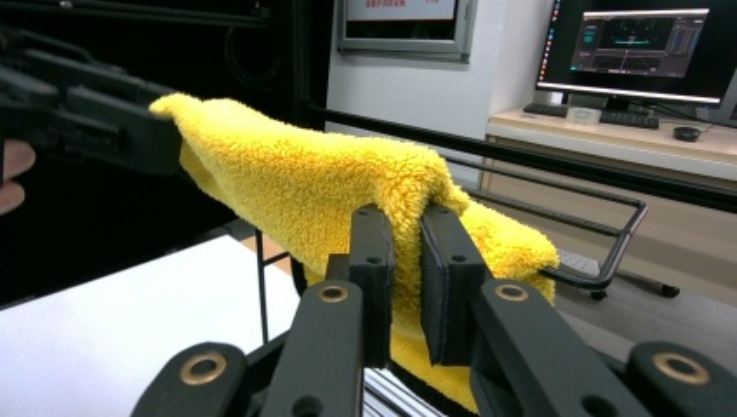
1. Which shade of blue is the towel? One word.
Yellow
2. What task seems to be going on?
Handling a towel with grippers
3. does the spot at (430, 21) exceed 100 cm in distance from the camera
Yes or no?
yes
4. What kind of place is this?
An office or lab room
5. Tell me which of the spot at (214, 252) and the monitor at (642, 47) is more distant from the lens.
the monitor at (642, 47)
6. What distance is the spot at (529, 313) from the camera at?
roughly 6.4 cm
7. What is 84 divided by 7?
It's 12
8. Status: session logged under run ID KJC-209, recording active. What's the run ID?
The run ID is KJC-209.
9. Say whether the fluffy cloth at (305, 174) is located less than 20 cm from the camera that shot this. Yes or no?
yes
